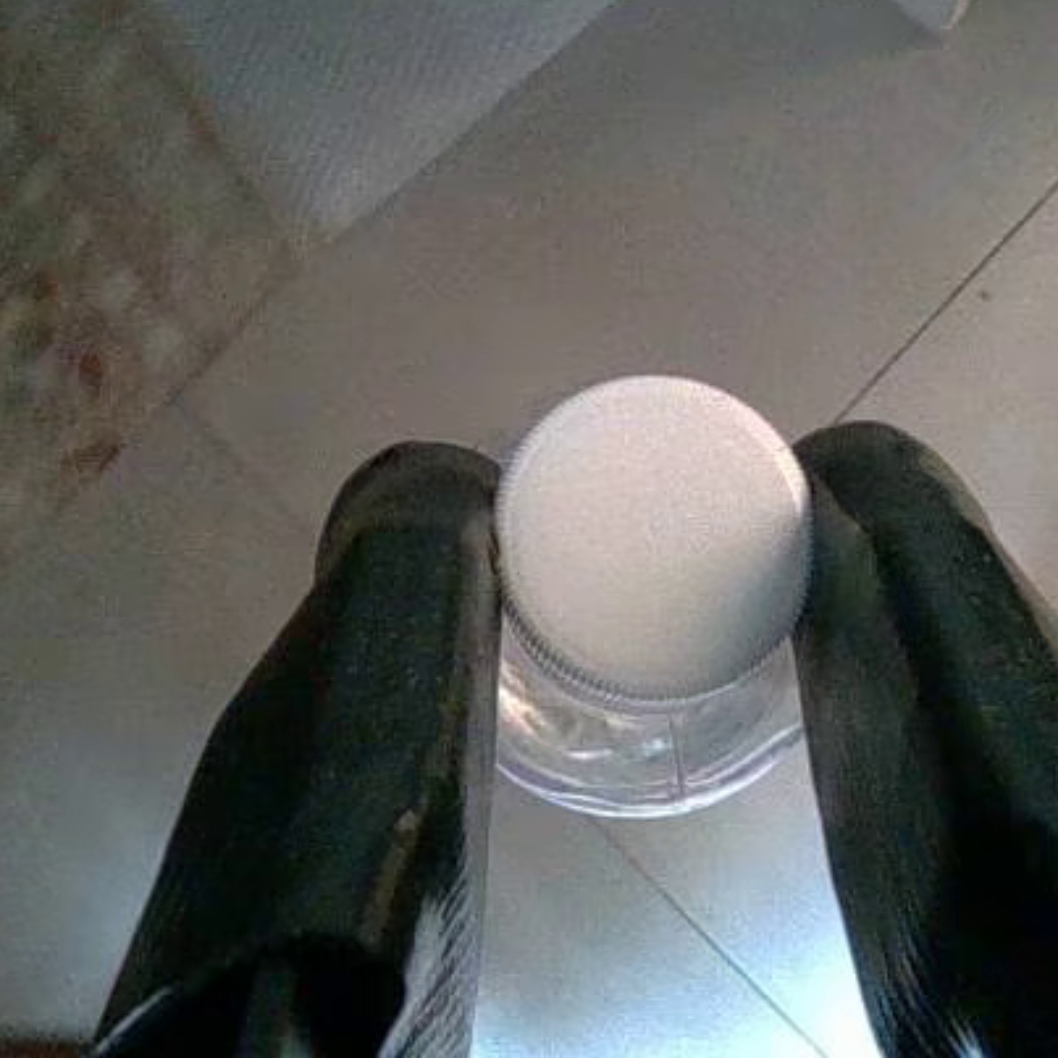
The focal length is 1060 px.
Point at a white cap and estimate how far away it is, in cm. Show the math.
Pixel: (652, 500)
Opposite edges: (653, 376), (653, 697)
Apparent size = 697 - 376 = 321 px
Physical size ≈ 2.7 cm
Distance from the camera = focal length * physical size / apparent size = 1060 * 2.7 / 321 = 8.9 cm
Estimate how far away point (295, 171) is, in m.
0.708
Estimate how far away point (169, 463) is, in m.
0.737
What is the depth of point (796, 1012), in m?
0.644
